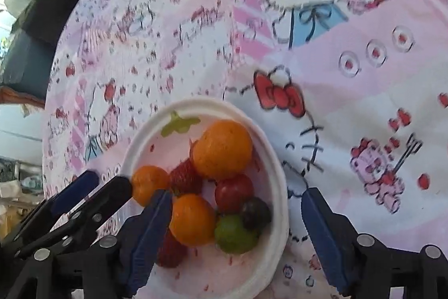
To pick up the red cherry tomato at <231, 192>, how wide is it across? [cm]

That'd be about 3.1 cm.

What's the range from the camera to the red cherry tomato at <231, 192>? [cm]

About 17.9 cm.

